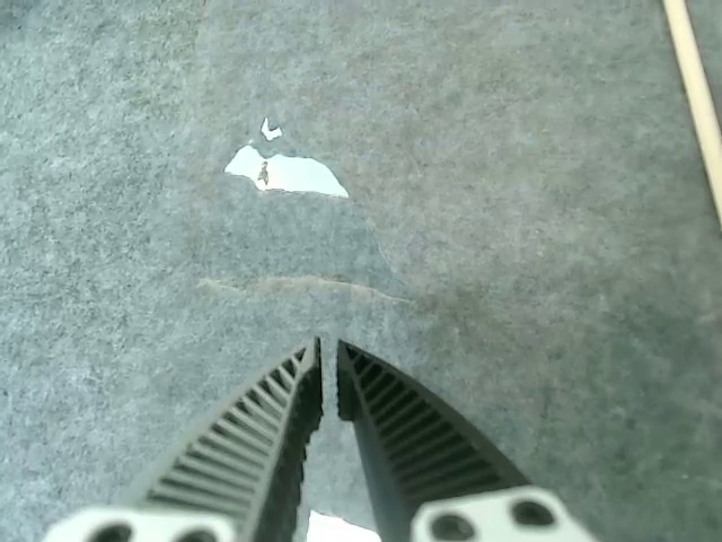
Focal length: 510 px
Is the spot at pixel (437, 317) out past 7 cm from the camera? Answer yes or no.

yes

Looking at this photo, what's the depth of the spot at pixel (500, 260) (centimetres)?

approximately 17 cm

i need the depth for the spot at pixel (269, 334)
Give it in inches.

approximately 7 in

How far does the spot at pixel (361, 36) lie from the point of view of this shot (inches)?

approximately 8 in

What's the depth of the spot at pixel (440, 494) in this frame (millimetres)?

approximately 82 mm

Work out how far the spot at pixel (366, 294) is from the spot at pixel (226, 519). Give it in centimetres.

approximately 11 cm

